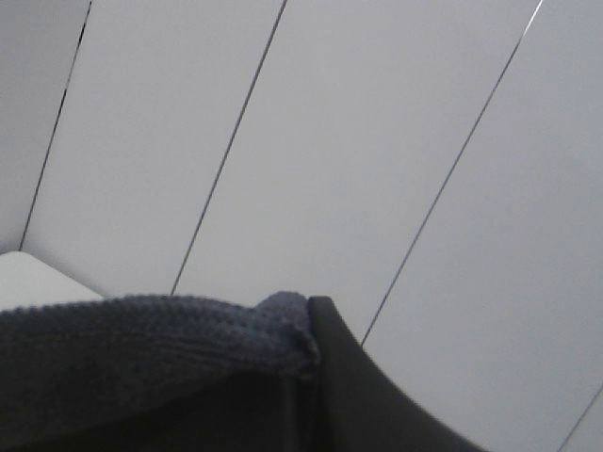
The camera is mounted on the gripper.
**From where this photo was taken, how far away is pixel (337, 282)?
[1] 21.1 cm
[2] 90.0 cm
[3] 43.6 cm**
[2]

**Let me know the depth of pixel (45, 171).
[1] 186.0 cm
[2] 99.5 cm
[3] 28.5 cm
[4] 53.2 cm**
[2]

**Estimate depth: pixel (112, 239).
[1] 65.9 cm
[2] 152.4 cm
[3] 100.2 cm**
[3]

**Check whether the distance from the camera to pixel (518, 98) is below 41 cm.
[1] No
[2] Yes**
[1]

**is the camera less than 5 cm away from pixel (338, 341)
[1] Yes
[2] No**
[2]

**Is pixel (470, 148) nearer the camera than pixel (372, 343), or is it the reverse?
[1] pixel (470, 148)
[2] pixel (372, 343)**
[1]

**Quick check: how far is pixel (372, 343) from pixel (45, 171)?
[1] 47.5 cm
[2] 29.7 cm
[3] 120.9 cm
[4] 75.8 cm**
[4]

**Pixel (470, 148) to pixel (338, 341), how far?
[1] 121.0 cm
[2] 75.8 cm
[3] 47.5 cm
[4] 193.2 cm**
[2]

